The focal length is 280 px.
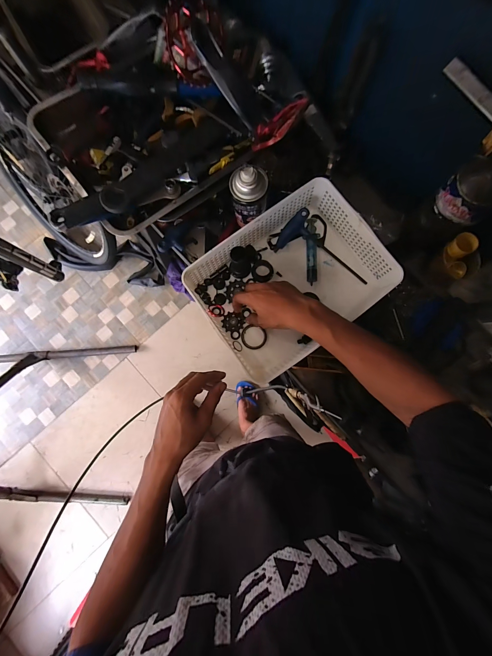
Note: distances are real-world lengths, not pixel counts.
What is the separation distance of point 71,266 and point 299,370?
1.426 m

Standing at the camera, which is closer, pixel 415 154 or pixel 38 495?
pixel 415 154

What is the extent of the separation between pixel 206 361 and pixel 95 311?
631mm

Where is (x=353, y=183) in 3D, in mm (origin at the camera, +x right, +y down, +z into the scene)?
(231, -310, 591)

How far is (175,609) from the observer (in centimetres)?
22.5

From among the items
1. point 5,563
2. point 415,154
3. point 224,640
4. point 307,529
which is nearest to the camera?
point 224,640

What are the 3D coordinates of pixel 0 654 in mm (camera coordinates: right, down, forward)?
(-1037, 1376, 1160)

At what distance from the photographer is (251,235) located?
52.7cm

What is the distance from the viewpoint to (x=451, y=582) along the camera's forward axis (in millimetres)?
185

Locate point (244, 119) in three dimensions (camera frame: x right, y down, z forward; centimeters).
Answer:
(-0.4, -40.1, 53.0)

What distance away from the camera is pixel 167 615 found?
22.5 centimetres

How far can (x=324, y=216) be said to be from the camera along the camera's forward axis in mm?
568

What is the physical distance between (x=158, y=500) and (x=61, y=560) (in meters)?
1.485

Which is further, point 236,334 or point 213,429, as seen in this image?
point 213,429

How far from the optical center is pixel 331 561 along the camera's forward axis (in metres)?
0.219

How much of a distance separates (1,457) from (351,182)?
186.7 cm

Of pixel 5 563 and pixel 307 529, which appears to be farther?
pixel 5 563

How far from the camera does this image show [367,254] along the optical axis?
1.733ft

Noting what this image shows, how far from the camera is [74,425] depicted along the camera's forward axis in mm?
1357

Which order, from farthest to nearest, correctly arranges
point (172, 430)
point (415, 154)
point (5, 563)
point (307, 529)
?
point (5, 563) → point (415, 154) → point (172, 430) → point (307, 529)

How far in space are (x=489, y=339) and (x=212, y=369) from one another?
3.677 feet

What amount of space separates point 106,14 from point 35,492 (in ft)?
5.569

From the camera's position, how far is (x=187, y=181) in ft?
1.658
